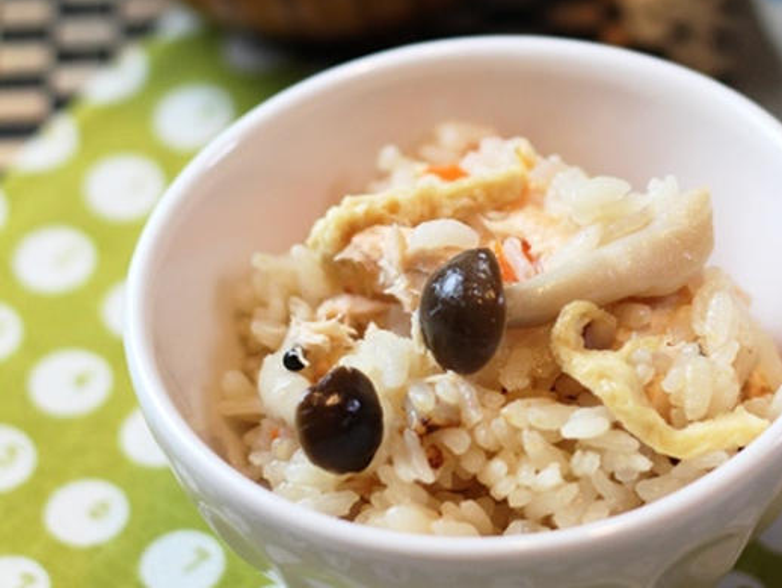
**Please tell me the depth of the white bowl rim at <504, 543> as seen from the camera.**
roughly 354 mm

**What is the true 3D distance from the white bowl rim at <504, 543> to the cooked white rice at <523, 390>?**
roughly 34 mm

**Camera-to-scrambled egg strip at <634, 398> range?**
roughly 370 mm

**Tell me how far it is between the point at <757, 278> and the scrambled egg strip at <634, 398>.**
roughly 56 mm

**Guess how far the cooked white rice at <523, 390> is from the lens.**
roughly 382 mm

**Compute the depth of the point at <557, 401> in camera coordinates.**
roughly 383 mm

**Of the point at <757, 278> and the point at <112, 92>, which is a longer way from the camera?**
the point at <112, 92>

